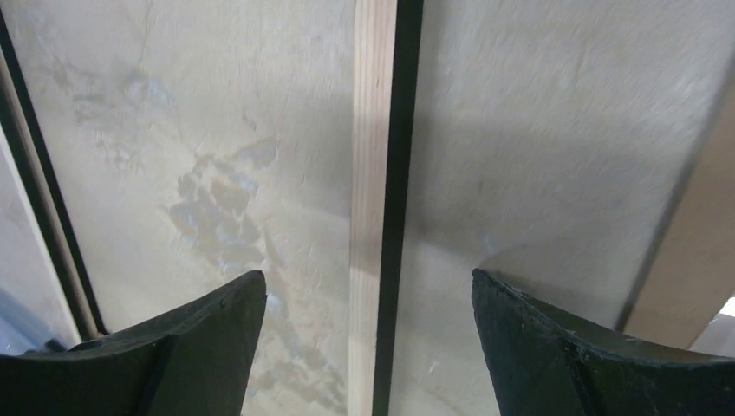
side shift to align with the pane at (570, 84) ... right: 6.2 cm
